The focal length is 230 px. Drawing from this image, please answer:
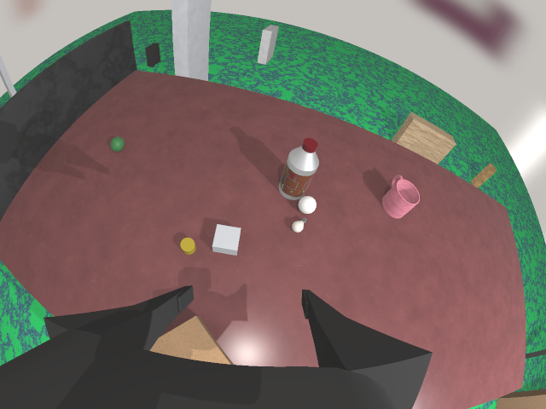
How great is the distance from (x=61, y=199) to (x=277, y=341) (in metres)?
0.637

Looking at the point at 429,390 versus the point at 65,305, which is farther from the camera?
the point at 429,390

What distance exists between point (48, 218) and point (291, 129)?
764mm

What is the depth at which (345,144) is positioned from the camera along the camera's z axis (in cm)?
71.6

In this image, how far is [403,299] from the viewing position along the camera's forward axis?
0.472m

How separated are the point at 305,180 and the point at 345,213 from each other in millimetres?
156

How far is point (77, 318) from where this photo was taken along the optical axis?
60mm

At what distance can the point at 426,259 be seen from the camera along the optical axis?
0.542 meters

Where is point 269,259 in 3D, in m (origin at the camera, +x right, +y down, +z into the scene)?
(-0.008, 0.115, 0.476)

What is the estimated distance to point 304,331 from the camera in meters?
0.407

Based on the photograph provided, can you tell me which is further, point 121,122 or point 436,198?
point 436,198

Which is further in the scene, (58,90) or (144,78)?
(144,78)

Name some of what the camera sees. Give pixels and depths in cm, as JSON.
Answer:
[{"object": "bottle", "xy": [299, 169], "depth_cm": 47.2}, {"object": "ball", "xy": [307, 204], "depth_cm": 51.8}, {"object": "bulb", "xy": [299, 225], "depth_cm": 50.2}, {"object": "box", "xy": [191, 343], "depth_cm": 32.0}, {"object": "block", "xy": [226, 239], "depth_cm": 44.8}, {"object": "mug", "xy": [397, 202], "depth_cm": 55.5}]

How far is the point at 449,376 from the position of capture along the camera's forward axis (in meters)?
0.366

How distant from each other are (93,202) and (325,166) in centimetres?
63.4

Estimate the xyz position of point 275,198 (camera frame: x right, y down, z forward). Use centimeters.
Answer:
(0.5, -1.5, 55.9)

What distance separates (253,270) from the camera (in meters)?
0.458

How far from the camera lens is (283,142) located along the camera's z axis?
66.6 cm
